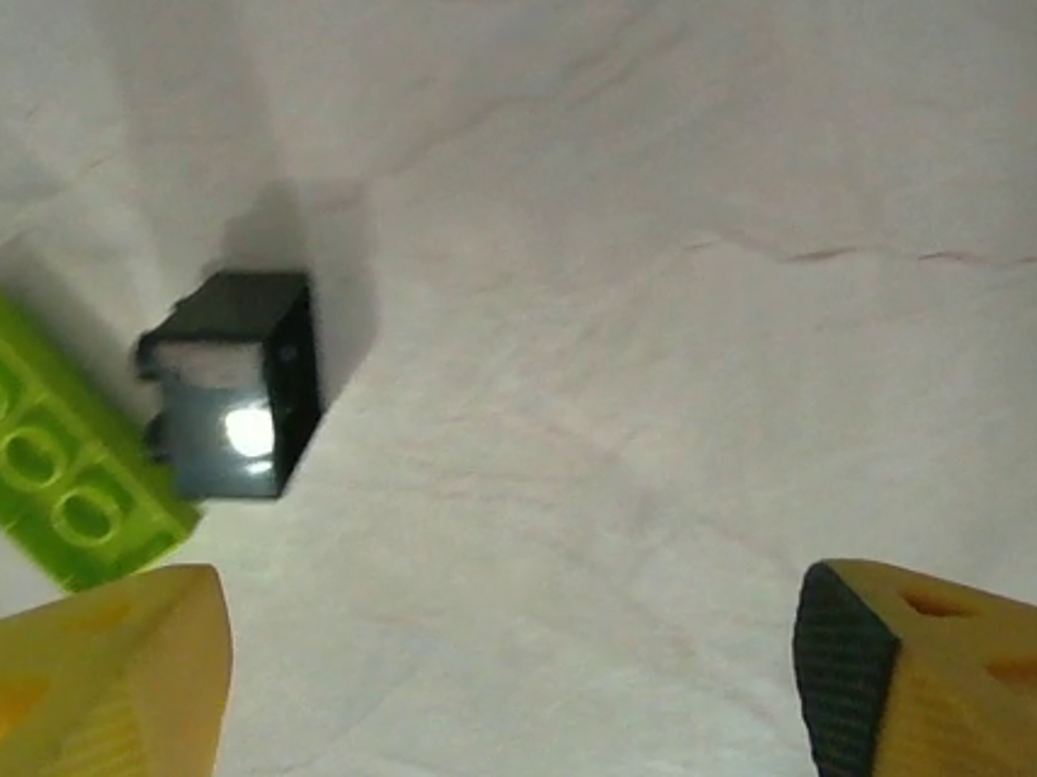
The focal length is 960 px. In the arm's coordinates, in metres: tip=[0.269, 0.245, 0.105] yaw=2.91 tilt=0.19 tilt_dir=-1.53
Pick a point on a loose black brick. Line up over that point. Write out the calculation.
Loose black brick: pixel (234, 380)
Where the gripper would land: (535, 308)
Offset right in the picture ≈ -0.049 m
Offset up in the picture ≈ -0.002 m
Picture right, in the arm's axes = (cos(yaw), sin(yaw)) = (cos(2.91), sin(2.91)) = (-0.973, 0.230)
Picture up, in the arm's axes = (-sin(yaw), cos(yaw)) = (-0.230, -0.973)
Move = offset right × picture right + offset up × picture up = -0.049 × (-0.973, 0.230) + (-0.002) × (-0.230, -0.973) = (0.048, -0.009) m
Goal = tip + move = (0.269, 0.245) + (0.048, -0.009) = (0.317, 0.236) m
Distance to move = √(0.048² + (-0.009)²) = 0.049 m
Lined up to begin with (within 0.02 m)? 0.049 ≥ 0.02, so no
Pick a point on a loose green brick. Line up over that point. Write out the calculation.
Loose green brick: pixel (27, 435)
Where the gripper would land: (535, 308)
Offset right in the picture ≈ -0.098 m
Offset up in the picture ≈ -0.023 m
Picture right, in the arm's axes = (cos(yaw), sin(yaw)) = (cos(2.91), sin(2.91)) = (-0.973, 0.230)
Picture up, in the arm's axes = (-sin(yaw), cos(yaw)) = (-0.230, -0.973)
Move = offset right × picture right + offset up × picture up = -0.098 × (-0.973, 0.230) + (-0.023) × (-0.230, -0.973) = (0.101, 0.000) m
Goal = tip + move = (0.269, 0.245) + (0.101, 0.000) = (0.370, 0.245) m
Distance to move = √(0.101² + 0.000²) = 0.101 m
Lined up to begin with (within 0.02 m)? 0.101 ≥ 0.02, so no
